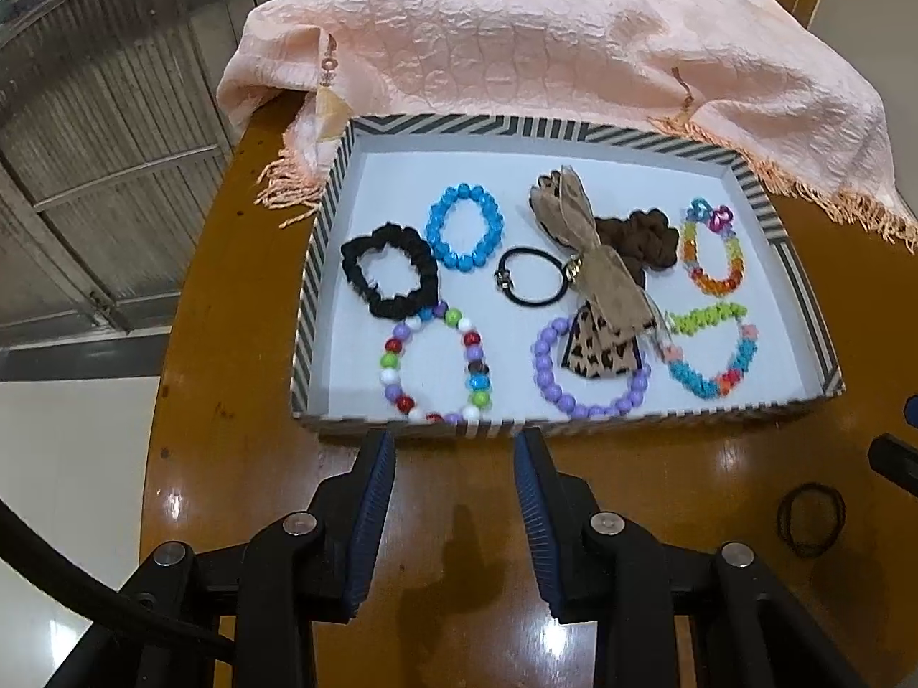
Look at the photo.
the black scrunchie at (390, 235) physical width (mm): 51
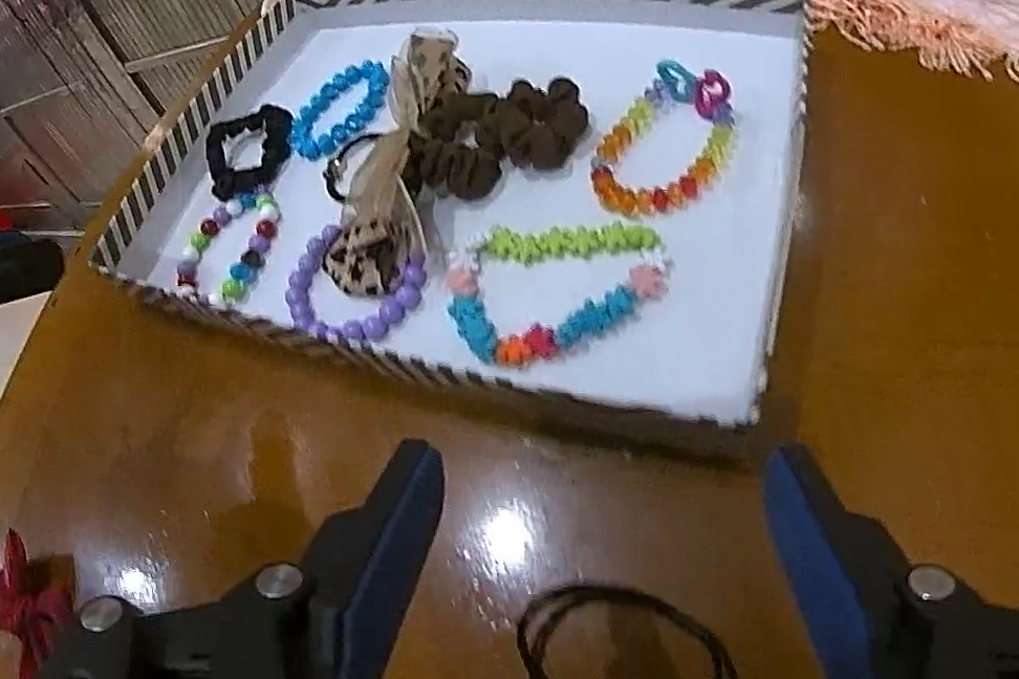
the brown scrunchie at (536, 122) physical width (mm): 39
